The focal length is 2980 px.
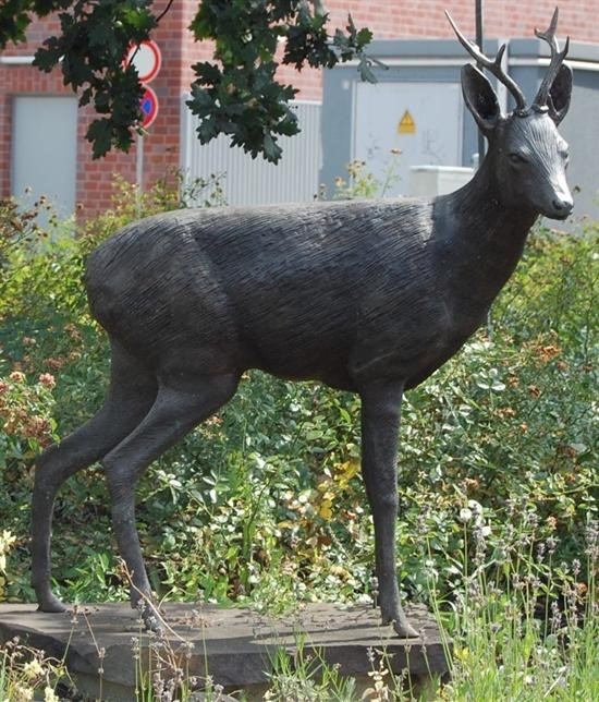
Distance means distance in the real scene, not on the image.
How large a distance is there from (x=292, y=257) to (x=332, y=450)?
363cm

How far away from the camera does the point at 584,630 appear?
29.8 ft

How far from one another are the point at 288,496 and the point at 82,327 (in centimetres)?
215

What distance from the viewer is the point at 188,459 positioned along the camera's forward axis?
42.0ft

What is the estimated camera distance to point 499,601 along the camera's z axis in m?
10.8

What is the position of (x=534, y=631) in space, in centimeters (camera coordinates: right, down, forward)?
(74, 88, 933)

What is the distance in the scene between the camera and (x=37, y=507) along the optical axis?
1034 centimetres

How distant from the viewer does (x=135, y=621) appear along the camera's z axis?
32.8ft

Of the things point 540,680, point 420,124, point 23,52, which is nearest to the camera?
point 540,680

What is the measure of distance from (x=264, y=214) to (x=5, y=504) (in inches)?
119

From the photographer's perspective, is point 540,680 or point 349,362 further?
point 349,362

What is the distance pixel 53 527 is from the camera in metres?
12.9

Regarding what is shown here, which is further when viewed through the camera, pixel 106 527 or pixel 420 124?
pixel 420 124

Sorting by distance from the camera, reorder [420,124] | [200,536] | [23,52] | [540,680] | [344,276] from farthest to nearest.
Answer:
[23,52] > [420,124] > [200,536] > [344,276] > [540,680]

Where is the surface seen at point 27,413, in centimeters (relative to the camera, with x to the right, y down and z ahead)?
(-100, 23, 1097)

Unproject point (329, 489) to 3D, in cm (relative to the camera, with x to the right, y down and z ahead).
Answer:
(13, 59, 1275)

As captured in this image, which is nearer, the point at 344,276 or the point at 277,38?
the point at 344,276

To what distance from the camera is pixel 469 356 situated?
44.5 ft

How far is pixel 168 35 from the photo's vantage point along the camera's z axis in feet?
110

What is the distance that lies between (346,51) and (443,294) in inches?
203

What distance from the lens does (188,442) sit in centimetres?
1284

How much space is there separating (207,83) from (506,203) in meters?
4.86

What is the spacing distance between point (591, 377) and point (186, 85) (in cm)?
2028
